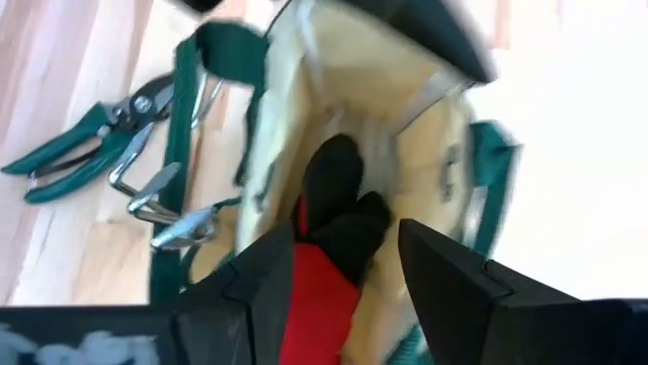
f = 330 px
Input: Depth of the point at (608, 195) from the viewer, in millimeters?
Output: Around 311 mm.
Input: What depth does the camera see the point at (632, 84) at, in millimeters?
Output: Around 326 mm.
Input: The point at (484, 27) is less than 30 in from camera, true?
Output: Yes.
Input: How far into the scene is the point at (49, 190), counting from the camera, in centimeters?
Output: Around 26.3 cm.
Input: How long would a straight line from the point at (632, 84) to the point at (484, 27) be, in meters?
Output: Around 0.159 m.
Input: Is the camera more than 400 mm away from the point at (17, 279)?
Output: No.
